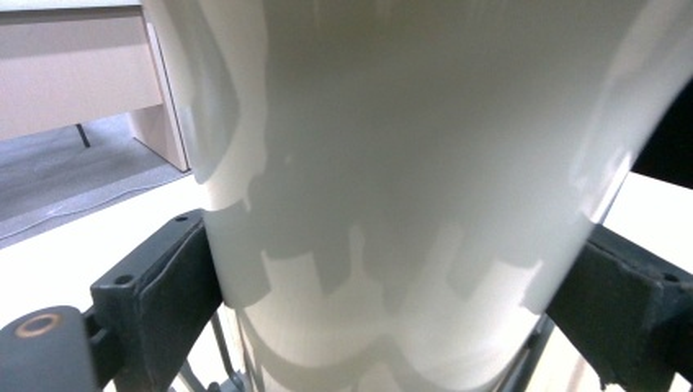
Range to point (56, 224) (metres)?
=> Roughly 1.323 metres
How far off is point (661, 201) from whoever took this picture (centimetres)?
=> Roughly 34.7 centimetres
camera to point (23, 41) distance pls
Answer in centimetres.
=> Roughly 107.3 centimetres
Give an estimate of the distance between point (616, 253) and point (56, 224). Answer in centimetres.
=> Roughly 170.1 centimetres
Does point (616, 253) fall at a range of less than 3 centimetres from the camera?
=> No
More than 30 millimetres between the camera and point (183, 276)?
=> Yes
